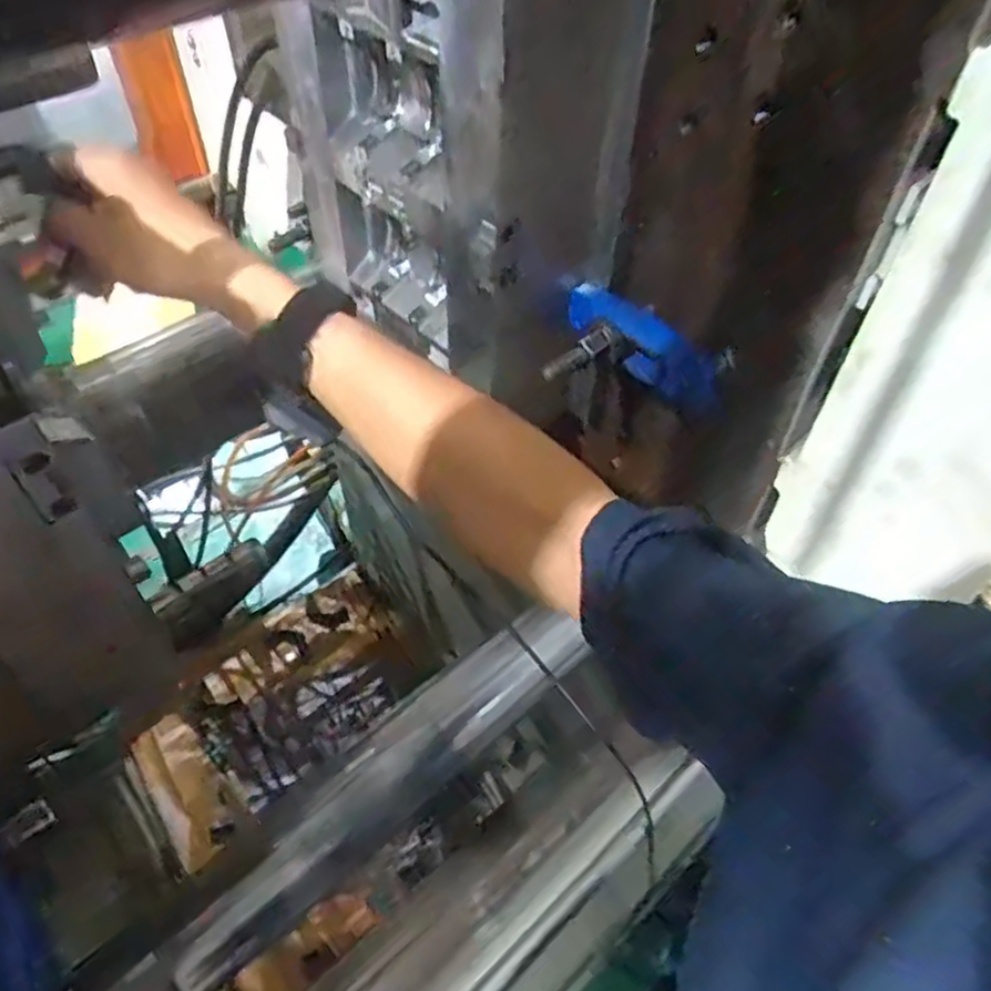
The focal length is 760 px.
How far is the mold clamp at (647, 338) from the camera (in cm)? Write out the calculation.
Edges: (570, 288), (715, 401)
Physical size ≈ 14.0 cm
Size in the image = √((715 − 570)² + (401 − 288)²) = 184 px
Distance = focal length × physical size ÷ size in the image = 760 × 14.0 ÷ 184 = 57.8 cm
